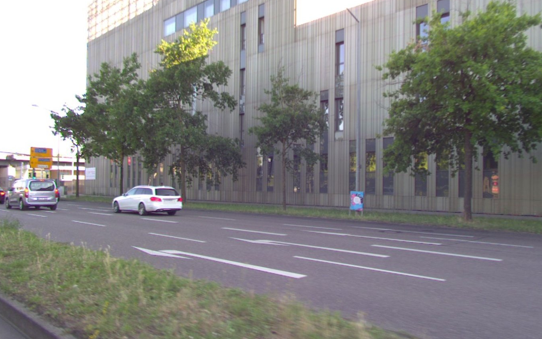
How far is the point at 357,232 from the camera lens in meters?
13.7

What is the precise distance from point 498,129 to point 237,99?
2302 cm

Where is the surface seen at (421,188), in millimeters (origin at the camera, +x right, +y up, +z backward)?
(9154, -1124, -23882)

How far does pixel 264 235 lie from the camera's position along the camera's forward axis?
1247 cm

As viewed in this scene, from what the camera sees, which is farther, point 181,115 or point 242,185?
point 242,185

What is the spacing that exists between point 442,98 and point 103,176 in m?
49.3

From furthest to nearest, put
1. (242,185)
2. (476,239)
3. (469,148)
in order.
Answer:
1. (242,185)
2. (469,148)
3. (476,239)

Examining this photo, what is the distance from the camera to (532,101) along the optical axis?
41.0 feet

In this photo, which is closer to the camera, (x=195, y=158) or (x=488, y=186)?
(x=488, y=186)

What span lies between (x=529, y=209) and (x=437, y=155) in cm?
560

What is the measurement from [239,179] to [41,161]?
31.2 meters

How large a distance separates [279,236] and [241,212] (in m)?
11.3

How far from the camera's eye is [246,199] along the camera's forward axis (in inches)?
1367

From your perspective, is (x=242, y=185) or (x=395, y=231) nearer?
(x=395, y=231)

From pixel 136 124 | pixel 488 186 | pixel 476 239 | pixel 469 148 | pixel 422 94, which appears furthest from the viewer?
pixel 136 124

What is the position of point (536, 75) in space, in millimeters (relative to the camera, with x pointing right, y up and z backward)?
(8665, 3002, -12672)

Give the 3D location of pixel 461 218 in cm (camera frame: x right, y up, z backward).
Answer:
(884, -221, -1803)

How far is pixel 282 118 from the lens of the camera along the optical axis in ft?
68.3

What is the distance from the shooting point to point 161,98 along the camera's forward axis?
28.0 m

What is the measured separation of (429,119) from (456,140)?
8.94 meters

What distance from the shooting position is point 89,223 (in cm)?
1574

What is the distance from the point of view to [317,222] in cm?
1872

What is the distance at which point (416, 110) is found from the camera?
15.3m
